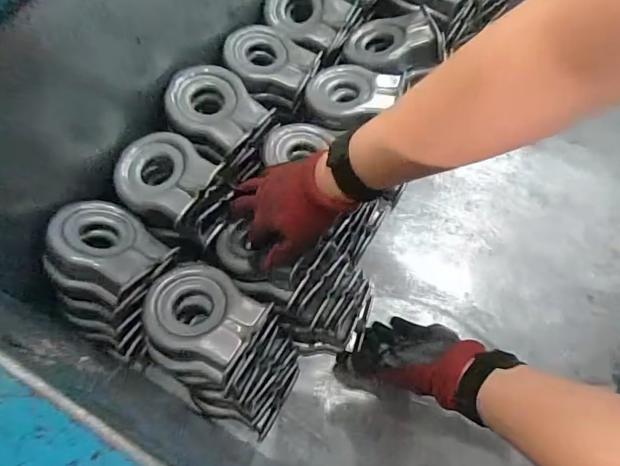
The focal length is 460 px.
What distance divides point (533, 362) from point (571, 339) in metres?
0.066

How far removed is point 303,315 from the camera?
493mm

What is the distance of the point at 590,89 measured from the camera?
0.258 m

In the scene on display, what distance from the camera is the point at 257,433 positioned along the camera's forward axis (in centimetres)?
53.0

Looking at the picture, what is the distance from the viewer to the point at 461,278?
625 mm

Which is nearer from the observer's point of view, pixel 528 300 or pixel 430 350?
pixel 430 350

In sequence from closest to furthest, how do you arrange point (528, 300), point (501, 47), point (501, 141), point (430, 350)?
point (501, 47) < point (501, 141) < point (430, 350) < point (528, 300)

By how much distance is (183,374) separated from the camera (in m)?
0.480

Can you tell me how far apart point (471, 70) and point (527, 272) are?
437 millimetres

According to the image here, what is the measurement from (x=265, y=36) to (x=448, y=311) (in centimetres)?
44.4

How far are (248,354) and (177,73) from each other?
0.345 meters

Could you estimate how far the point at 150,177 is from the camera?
1.834ft

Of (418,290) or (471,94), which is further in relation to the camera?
(418,290)

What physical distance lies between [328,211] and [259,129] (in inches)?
7.76

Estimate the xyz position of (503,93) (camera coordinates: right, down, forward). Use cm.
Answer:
(11.4, -8.3, 27.0)

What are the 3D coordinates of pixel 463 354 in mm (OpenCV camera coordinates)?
(142, 112, 419)

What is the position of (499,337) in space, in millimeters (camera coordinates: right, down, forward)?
(242, 133, 581)

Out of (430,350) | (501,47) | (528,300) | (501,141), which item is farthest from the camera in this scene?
(528,300)

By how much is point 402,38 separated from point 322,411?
0.494 meters

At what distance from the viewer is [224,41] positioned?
23.46 inches

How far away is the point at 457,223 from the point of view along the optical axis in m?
0.655

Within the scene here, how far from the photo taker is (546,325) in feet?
1.943

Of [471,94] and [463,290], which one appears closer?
[471,94]
